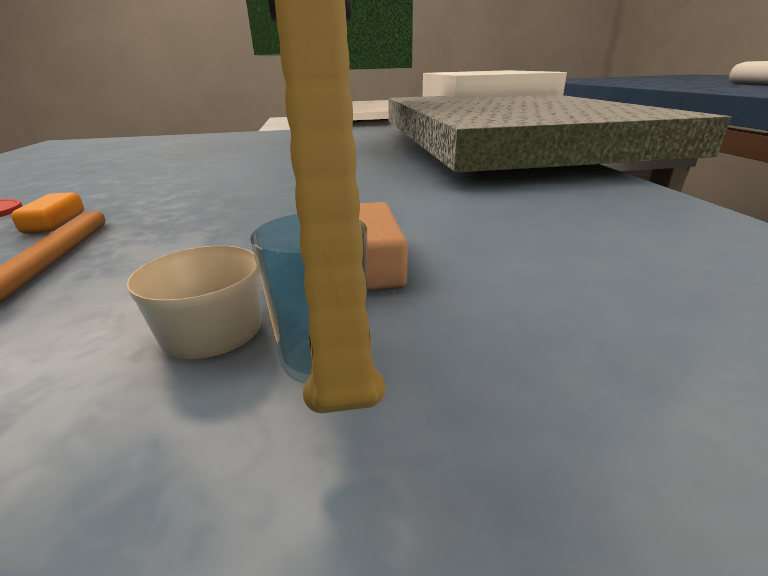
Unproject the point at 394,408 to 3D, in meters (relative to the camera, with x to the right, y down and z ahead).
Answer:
(0.007, 0.080, 0.272)

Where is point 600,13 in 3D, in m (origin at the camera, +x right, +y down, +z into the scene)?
(1.688, -2.140, 3.191)

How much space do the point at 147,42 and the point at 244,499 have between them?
11.750ft

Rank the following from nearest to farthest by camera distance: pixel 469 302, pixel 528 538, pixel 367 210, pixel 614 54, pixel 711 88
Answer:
1. pixel 528 538
2. pixel 469 302
3. pixel 367 210
4. pixel 711 88
5. pixel 614 54

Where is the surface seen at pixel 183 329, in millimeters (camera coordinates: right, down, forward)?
(-149, 31, 303)

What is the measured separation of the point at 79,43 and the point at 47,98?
1.539 ft

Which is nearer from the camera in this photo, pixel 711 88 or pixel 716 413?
pixel 716 413

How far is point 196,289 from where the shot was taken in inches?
14.99

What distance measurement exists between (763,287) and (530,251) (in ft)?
0.722

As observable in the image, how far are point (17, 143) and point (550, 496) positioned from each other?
4.148 meters

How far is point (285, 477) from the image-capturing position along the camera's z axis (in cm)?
22.9

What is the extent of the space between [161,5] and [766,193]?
12.819 ft

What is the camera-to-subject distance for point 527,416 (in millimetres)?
263

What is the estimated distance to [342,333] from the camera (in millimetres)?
197

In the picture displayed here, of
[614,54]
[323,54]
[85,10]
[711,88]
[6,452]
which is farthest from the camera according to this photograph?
[614,54]

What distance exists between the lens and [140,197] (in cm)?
73.5

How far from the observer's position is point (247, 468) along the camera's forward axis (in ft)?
0.769

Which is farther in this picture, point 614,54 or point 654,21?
point 614,54

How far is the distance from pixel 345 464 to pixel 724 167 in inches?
124.53

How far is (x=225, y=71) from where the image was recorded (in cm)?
301.0

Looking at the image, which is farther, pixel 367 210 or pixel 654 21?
pixel 654 21

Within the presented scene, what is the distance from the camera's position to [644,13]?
2959 millimetres

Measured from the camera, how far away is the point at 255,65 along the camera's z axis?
118.90 inches
